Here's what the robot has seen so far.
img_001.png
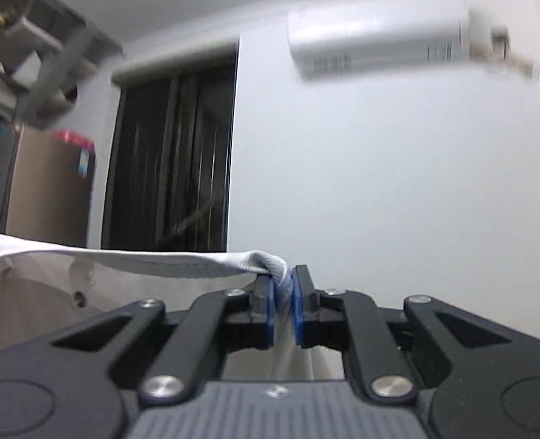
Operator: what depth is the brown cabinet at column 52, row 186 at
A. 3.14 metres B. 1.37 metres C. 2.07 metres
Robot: C. 2.07 metres
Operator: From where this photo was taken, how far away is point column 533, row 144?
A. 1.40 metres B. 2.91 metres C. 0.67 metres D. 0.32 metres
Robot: A. 1.40 metres
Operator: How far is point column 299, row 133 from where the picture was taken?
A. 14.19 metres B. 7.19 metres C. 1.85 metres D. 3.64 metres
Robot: C. 1.85 metres
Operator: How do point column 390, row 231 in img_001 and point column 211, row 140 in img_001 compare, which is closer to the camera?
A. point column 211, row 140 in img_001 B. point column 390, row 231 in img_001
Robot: B. point column 390, row 231 in img_001
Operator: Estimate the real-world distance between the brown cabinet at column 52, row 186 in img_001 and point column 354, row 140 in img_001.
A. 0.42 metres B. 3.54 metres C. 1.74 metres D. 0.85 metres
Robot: C. 1.74 metres
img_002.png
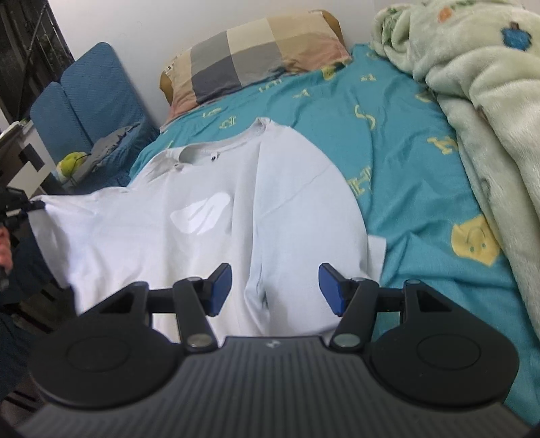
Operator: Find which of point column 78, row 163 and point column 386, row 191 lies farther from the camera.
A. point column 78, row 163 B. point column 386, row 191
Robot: A. point column 78, row 163
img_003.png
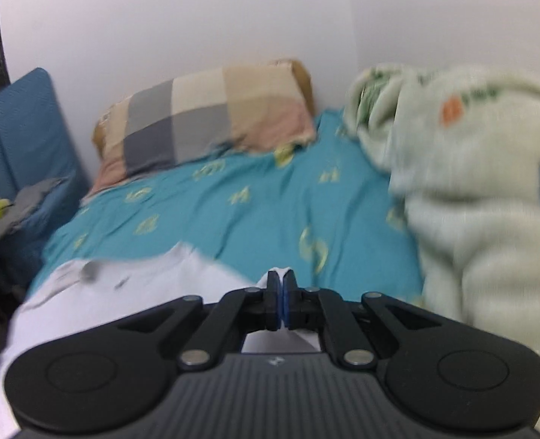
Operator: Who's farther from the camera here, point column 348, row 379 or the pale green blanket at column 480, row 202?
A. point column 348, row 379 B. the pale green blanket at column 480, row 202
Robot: B. the pale green blanket at column 480, row 202
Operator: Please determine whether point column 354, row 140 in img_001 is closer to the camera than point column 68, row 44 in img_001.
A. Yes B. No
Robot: A. Yes
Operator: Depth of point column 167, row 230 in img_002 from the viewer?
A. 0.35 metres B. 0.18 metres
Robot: A. 0.35 metres
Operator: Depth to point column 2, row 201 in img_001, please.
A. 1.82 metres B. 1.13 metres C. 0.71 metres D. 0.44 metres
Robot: A. 1.82 metres
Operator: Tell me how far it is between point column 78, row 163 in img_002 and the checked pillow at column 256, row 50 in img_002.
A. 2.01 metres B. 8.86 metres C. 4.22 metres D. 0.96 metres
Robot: D. 0.96 metres
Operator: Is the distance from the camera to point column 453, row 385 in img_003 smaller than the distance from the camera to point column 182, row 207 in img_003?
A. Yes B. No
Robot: A. Yes
